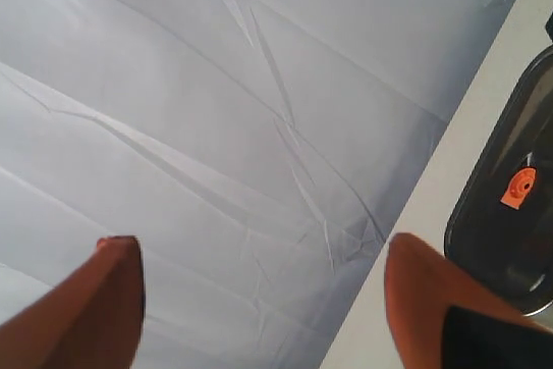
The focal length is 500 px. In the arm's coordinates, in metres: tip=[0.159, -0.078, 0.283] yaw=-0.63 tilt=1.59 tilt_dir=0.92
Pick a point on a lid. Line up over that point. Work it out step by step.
Lid: at (516, 227)
Going straight down, the gripper lands: below the image
Gap right in the image ≈ 0.016 m
Gap up in the image ≈ 0.263 m
Image right, in the arm's axes = (cos(yaw), sin(yaw)) = (cos(-0.63), sin(-0.63)) = (0.808, -0.589)
Image up, in the arm's axes = (-sin(yaw), cos(yaw)) = (0.589, 0.808)
Move = gap right · image right + gap up · image up = 0.016 · (0.808, -0.589) + 0.263 · (0.589, 0.808) = (0.168, 0.203) m
New position = tip + move = (0.159, -0.078) + (0.168, 0.203) = (0.327, 0.125) m
Length of the move = √(0.168² + 0.203²) = 0.264 m
Lined up already (within 0.02 m)? 0.264 ≥ 0.02, so no
